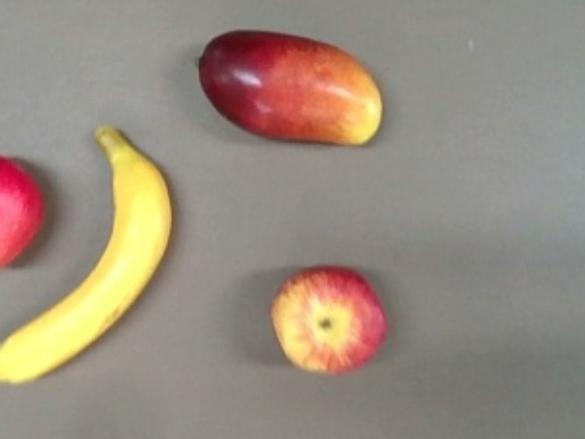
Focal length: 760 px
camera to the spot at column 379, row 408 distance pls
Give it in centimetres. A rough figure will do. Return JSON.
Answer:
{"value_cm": 54}
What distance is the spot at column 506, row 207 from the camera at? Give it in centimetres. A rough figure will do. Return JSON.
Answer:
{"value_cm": 55}
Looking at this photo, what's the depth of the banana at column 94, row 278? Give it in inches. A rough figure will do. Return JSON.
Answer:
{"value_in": 19}
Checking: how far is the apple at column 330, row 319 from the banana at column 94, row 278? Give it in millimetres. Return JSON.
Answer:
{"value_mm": 158}
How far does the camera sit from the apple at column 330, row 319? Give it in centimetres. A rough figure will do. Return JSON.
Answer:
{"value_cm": 48}
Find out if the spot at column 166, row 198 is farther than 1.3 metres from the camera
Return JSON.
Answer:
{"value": false}
